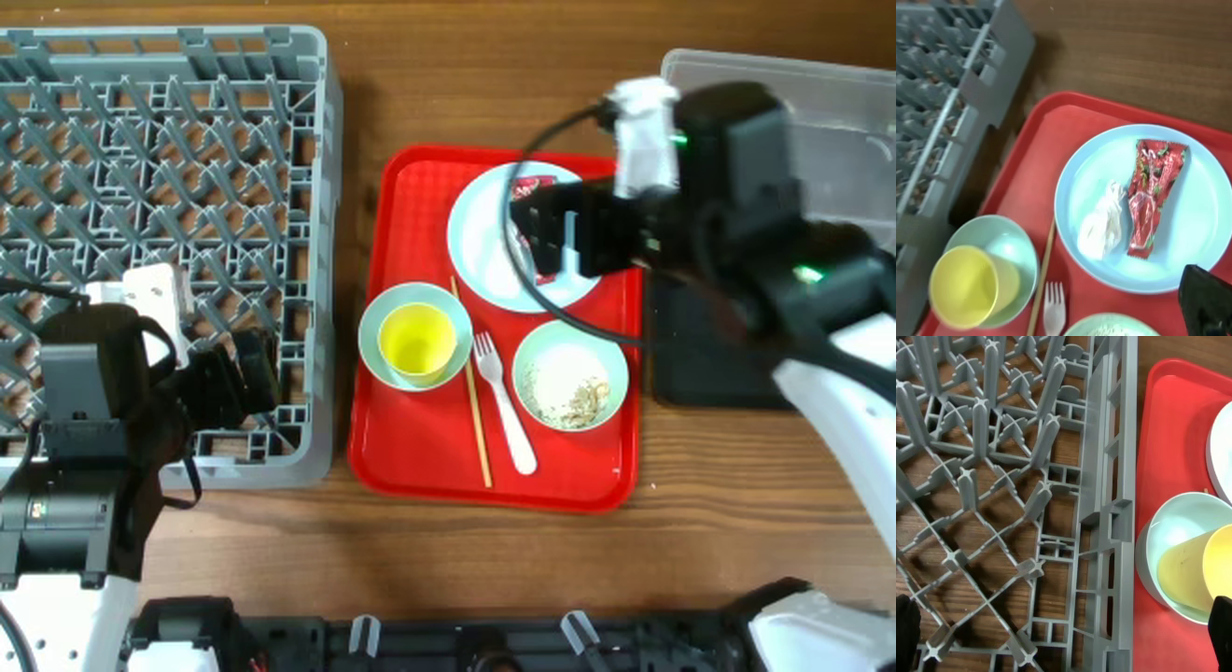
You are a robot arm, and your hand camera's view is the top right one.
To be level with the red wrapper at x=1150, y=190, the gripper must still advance 221 mm.
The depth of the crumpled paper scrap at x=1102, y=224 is 340 mm.
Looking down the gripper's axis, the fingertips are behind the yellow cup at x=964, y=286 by 164 mm.
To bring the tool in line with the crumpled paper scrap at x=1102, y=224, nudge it right.
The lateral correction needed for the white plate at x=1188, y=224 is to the right.
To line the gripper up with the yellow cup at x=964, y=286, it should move 76 mm left and 174 mm down.
